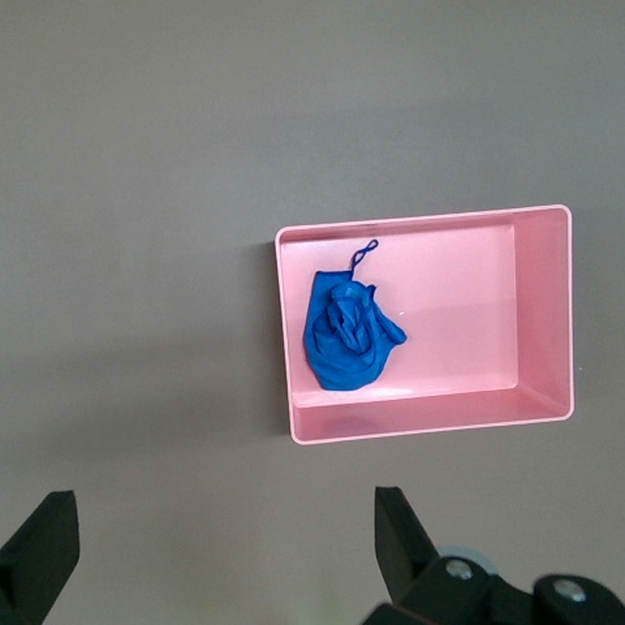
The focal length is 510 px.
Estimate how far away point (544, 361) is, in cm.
60.4
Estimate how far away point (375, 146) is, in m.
0.621
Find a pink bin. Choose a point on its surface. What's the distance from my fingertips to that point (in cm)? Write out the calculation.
Where the fingertips would meet: at (226, 498), depth ≈ 16.4 cm
Pink bin: at (474, 285), depth ≈ 64.4 cm
Forward = object depth - fingertip depth = 64.4 - 16.4 = 48.0 cm
Right of the fingertips ≈ 28.6 cm
Down from the fingertips ≈ -9.7 cm
Distance = sqrt(forward^2 + right^2 + down^2) = sqrt(48.0^2 + 28.6^2 + (-9.7)^2) = 56.7 cm
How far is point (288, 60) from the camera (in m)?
0.606
